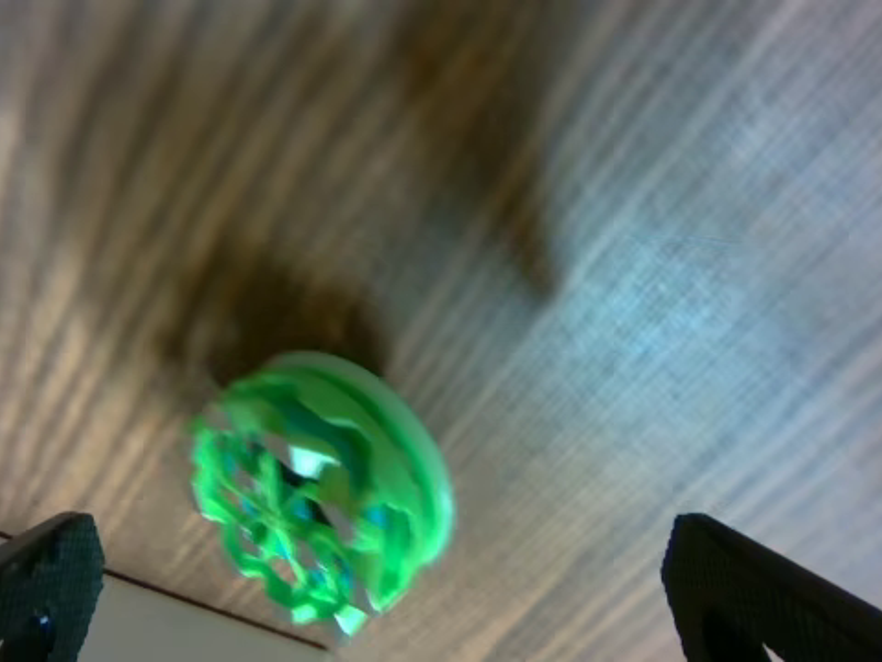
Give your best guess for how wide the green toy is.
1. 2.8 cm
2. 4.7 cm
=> 2
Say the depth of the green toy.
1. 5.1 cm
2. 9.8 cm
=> 2
